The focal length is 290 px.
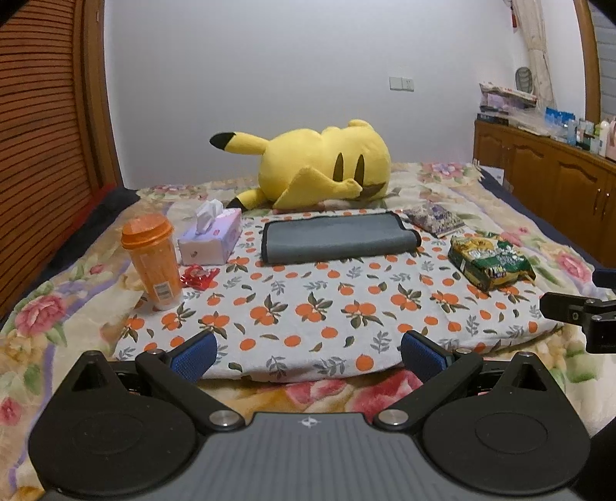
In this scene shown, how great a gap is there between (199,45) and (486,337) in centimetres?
195.9

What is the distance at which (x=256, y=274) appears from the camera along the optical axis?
47.5 cm

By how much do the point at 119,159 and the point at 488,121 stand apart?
8.370ft

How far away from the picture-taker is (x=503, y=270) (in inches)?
15.48

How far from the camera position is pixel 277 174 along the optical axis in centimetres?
72.1

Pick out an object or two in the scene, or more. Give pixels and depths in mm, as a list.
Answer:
- yellow plush (320, 166): 728 mm
- orange-print cloth (308, 308): 395 mm
- orange bottle (153, 262): 354 mm
- purple packet (437, 220): 585 mm
- tissue box (211, 239): 483 mm
- green snack bag (490, 262): 405 mm

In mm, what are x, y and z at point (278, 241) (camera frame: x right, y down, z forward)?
(-62, -49, 537)

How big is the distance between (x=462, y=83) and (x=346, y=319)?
6.540 feet

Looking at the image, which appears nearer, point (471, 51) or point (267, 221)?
point (267, 221)

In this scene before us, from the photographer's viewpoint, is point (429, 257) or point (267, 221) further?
point (267, 221)

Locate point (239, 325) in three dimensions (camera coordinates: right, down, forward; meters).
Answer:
(-0.095, 0.077, 0.370)

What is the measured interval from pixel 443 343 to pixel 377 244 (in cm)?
23.9

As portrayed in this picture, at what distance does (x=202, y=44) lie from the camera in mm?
1267

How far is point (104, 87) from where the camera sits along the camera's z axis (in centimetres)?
123.5

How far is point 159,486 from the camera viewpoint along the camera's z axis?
0.035m

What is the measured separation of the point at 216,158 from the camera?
5.527 feet

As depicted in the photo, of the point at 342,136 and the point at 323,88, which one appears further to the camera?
the point at 323,88

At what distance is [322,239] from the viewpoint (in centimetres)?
54.0
